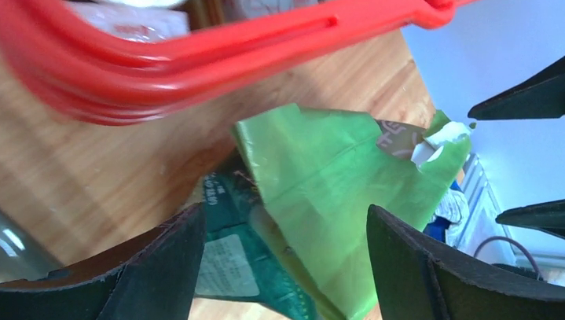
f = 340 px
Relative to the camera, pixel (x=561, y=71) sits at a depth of 0.231 m.
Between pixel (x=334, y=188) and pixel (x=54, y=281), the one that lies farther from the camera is pixel (x=334, y=188).
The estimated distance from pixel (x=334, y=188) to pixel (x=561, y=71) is 0.192 m.
